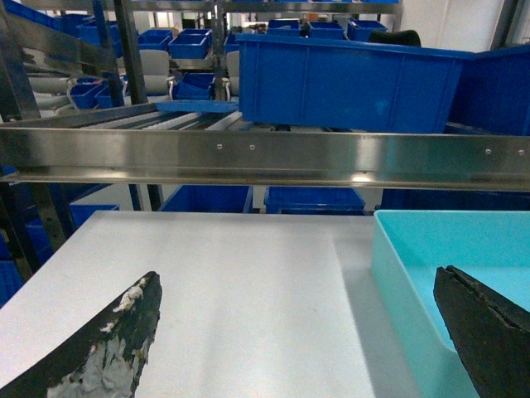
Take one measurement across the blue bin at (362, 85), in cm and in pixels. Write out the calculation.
Actual size ≈ 43.3 cm
Endpoints: (240, 76), (453, 92)
Size in pixels = √((453 − 240)² + (92 − 76)²) = 214 px
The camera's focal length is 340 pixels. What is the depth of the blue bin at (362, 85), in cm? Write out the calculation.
Depth = focal length × actual size / size in pixels = 340 × 43.3 / 214 = 68.8 cm
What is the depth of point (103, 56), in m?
1.173
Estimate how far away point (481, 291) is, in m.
0.085
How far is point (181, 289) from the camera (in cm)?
48.4
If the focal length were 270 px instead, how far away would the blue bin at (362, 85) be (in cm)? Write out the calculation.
Depth = focal length × actual size / size in pixels = 270 × 43.3 / 214 = 54.6 cm
